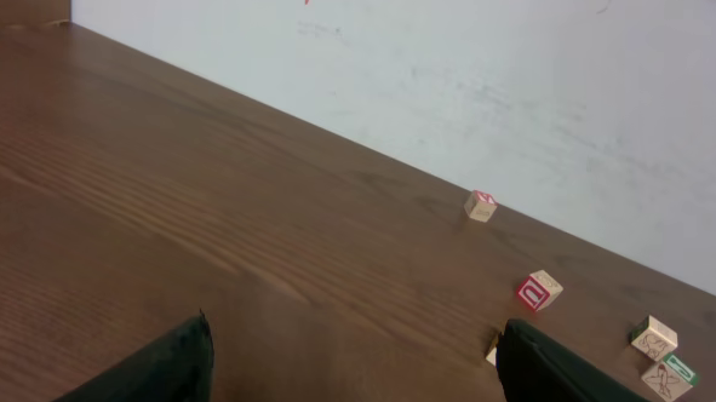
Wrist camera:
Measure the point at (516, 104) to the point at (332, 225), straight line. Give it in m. The actual distance between the point at (516, 104) and the point at (332, 225) is close to 0.326 m.
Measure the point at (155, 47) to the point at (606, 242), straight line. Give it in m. The actual distance between the point at (155, 47) and the point at (606, 242) is close to 0.769 m.
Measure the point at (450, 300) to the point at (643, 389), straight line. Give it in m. The actual distance between the point at (450, 300) and the point at (643, 389) is close to 0.206 m.
